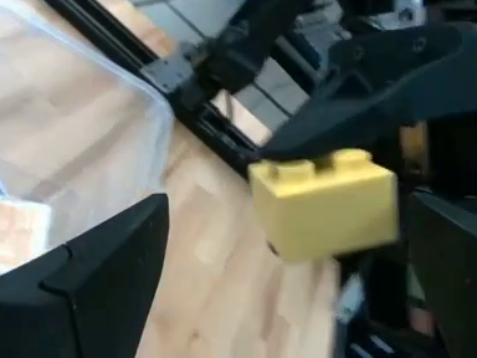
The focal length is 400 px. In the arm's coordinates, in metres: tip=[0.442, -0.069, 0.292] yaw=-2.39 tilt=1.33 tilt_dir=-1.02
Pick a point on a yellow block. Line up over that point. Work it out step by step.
Yellow block: pixel (327, 203)
Spot straight below the gripper: (286, 207)
Offset right in the image ≈ 0.005 m
Offset up in the image ≈ -0.002 m
Image right, in the arm's axes = (cos(yaw), sin(yaw)) = (cos(-2.39), sin(-2.39)) = (-0.731, -0.683)
Image up, in the arm's axes = (-sin(yaw), cos(yaw)) = (0.683, -0.731)
Move = offset right * image right + offset up * image up = 0.005 * (-0.731, -0.683) + (-0.002) * (0.683, -0.731) = (-0.005, -0.002) m
New position = tip + move = (0.442, -0.069) + (-0.005, -0.002) = (0.437, -0.071) m
Length of the move = sqrt((-0.005)^2 + (-0.002)^2) = 0.005 m
Lined up before the move (within 0.02 m)? 0.005 < 0.02, so yes
